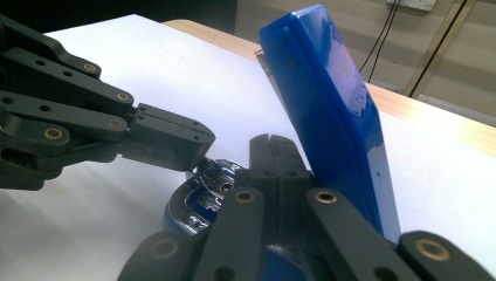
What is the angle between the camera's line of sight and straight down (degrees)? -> 49 deg
